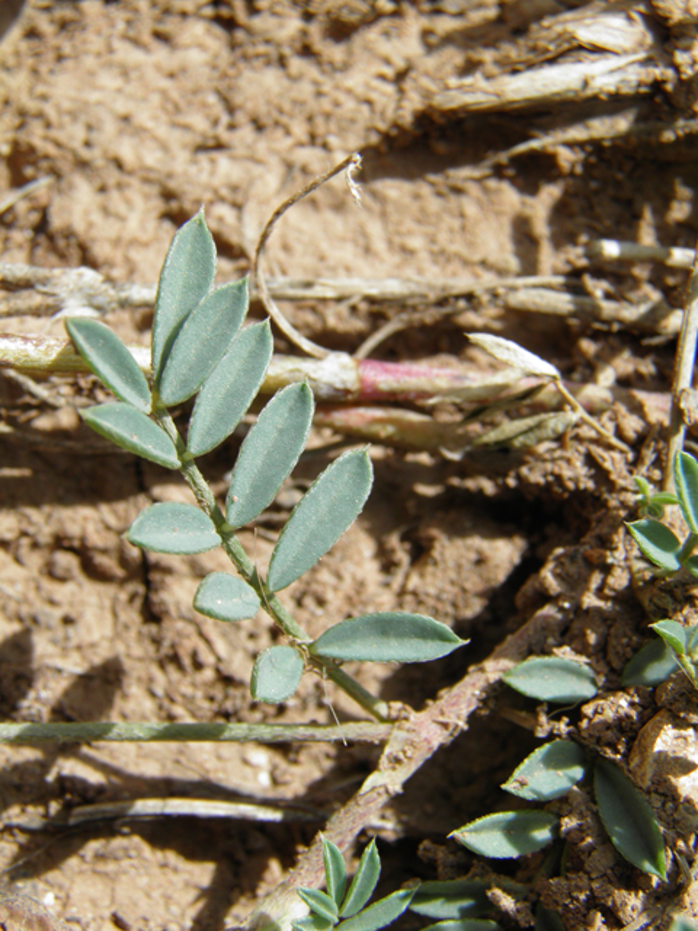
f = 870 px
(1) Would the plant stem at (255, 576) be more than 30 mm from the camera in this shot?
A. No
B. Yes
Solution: B
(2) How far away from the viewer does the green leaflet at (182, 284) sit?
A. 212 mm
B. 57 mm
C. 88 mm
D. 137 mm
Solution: B
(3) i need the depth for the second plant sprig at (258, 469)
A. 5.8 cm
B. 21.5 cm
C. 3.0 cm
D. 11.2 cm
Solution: A
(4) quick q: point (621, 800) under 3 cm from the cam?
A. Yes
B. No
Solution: B
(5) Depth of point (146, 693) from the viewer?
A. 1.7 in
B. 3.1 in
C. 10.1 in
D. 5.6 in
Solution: B
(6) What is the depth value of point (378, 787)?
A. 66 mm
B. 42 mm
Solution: A
